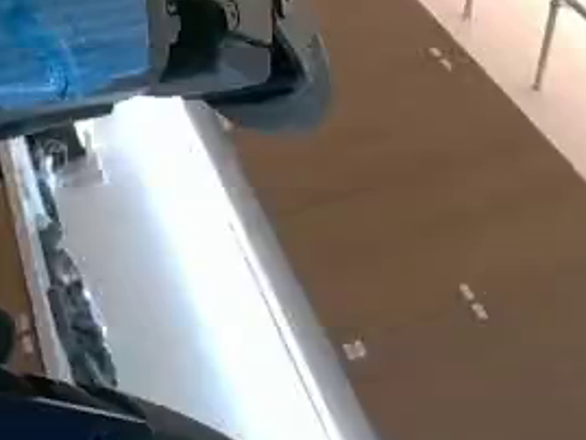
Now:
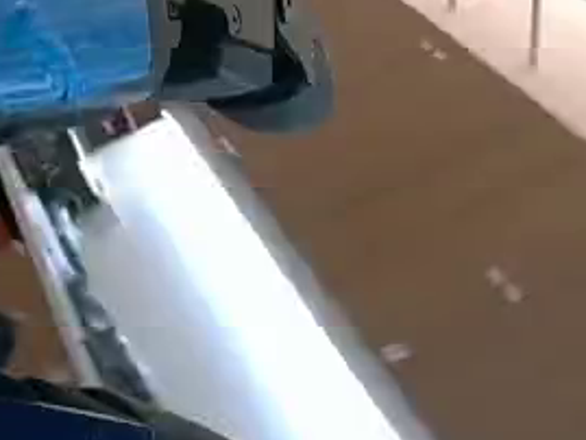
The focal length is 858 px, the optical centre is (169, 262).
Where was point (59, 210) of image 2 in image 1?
[44, 157]
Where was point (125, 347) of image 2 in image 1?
[89, 303]
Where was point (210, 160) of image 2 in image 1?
[202, 130]
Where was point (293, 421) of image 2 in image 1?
[243, 402]
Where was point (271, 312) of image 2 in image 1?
[239, 292]
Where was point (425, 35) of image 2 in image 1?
[436, 41]
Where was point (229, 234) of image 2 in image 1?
[210, 207]
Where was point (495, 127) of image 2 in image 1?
[490, 144]
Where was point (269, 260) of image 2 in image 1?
[245, 240]
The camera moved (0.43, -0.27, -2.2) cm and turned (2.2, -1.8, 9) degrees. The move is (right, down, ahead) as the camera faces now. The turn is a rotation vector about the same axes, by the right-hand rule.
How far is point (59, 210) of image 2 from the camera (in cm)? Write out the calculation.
In image 1: (44, 157)
Lens distortion: small
Without the rotation = (44, 157) rotated by (-2.2, 1.8, -9) degrees = (60, 209)
Disparity in x = 60 - 59 = 1 px, too small to triangulate
Depth by eye: about 346.6 cm
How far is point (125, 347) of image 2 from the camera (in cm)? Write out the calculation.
In image 1: (89, 303)
Lens distortion: small
Without the rotation = (89, 303) rotated by (-2.2, 1.8, -9) degrees = (126, 346)
Disparity in x = 126 - 125 = 1 px, too small to triangulate
Depth by eye: about 300.7 cm
